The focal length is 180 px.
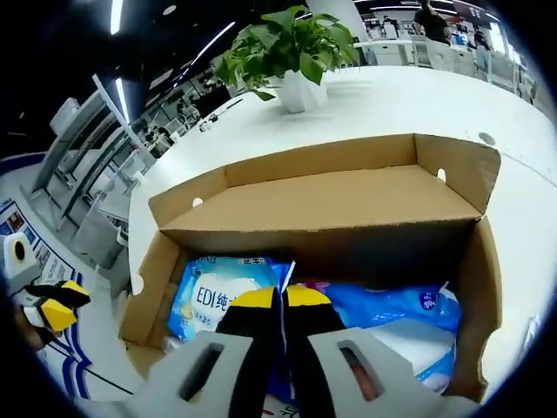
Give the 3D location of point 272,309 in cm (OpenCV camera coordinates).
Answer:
(-0.3, 5.2, 8.1)

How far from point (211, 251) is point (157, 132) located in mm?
5541

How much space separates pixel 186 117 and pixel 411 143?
5.613 metres

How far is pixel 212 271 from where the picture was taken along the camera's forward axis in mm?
173

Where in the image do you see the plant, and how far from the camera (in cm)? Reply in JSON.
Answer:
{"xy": [291, 49], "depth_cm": 28.6}

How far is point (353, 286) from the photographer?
10.9 cm

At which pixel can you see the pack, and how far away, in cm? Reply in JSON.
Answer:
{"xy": [218, 296], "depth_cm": 15.2}

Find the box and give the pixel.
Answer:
(488,287)

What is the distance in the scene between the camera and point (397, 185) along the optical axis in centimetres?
12.9

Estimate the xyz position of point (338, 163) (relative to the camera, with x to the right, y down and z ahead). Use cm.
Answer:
(7.6, -5.4, 22.1)

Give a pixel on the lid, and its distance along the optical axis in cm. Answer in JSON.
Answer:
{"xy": [322, 197], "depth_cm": 14.7}

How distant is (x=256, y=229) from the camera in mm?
118

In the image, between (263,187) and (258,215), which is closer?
(258,215)

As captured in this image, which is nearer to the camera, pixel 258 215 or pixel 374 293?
pixel 374 293

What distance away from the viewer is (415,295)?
0.081 metres

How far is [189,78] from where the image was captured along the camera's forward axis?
418.0 cm

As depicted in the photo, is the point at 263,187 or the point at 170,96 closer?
the point at 263,187

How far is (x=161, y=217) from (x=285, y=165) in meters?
0.179

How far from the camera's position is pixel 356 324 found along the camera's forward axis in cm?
8.2

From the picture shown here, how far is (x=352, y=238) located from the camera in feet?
0.312

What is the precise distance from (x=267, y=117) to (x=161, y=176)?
1.876 ft
